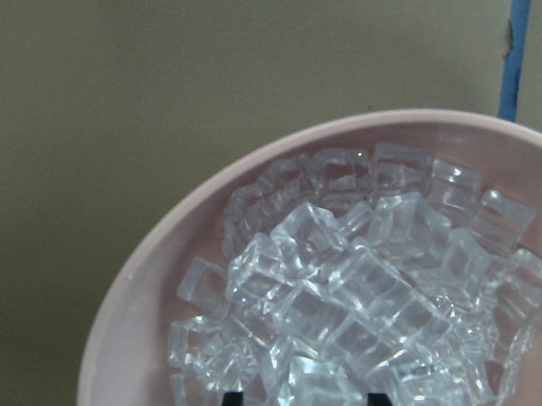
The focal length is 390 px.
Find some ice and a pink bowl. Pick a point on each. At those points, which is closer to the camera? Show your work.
Ice: pixel (201, 287), depth ≈ 17.7 cm
Pink bowl: pixel (124, 370), depth ≈ 14.2 cm
Depths: 14.2 < 17.7
Closer: pink bowl
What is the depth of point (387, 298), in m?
0.16
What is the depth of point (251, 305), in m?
0.16
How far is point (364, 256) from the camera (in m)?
0.16
